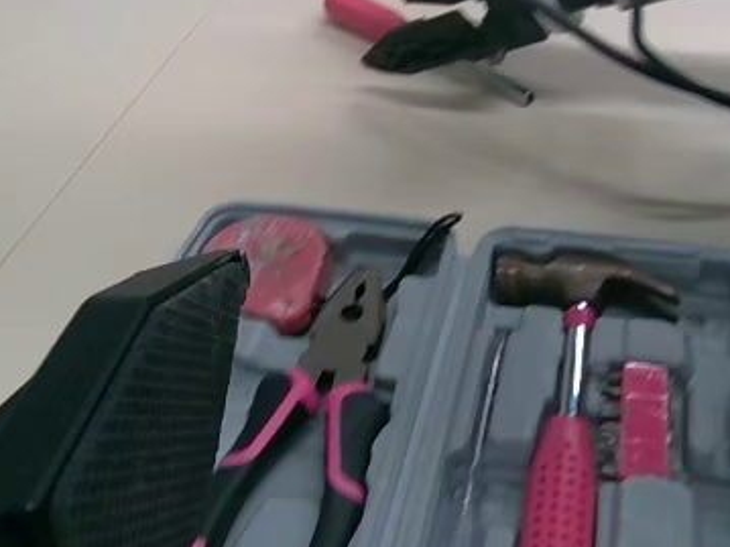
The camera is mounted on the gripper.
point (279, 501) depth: 28.1 cm
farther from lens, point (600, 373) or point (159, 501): point (600, 373)
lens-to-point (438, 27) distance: 43.5 cm
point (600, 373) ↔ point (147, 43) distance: 39.0 cm
